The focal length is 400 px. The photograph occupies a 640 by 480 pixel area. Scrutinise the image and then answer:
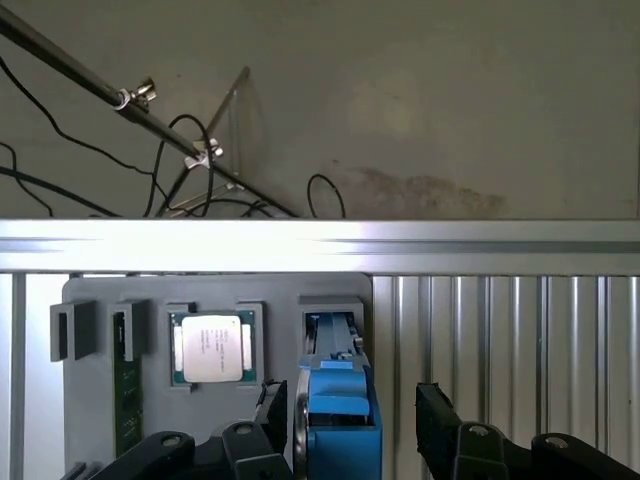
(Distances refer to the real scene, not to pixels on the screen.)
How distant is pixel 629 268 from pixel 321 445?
26.7cm

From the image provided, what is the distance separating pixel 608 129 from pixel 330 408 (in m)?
1.348

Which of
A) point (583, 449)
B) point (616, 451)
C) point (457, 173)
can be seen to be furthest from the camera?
point (457, 173)

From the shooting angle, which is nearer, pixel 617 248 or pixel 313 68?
pixel 617 248

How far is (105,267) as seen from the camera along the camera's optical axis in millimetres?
268

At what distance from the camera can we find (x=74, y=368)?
0.261 metres

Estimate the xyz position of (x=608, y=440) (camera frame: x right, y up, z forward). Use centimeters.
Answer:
(19.7, -13.4, 26.6)

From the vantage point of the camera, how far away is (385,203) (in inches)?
43.77

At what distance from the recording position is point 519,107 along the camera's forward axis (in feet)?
3.667

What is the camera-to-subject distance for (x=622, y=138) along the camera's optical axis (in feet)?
3.620

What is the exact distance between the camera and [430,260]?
267mm

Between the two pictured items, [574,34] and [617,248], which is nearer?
[617,248]

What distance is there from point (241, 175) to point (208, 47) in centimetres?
38.9

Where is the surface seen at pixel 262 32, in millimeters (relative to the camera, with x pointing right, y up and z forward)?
(-164, 614, 1131)

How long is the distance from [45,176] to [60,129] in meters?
0.144

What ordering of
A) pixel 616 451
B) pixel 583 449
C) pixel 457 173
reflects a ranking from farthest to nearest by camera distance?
pixel 457 173 > pixel 616 451 > pixel 583 449

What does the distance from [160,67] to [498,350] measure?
47.09 inches

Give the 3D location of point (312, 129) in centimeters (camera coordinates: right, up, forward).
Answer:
(-1.9, 32.7, 111.9)

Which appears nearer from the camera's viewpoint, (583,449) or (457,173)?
(583,449)

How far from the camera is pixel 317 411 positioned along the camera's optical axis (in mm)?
103

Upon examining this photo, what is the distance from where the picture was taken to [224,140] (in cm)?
111.8

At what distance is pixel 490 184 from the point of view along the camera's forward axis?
3.644 feet

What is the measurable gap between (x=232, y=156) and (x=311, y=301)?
96.0 cm
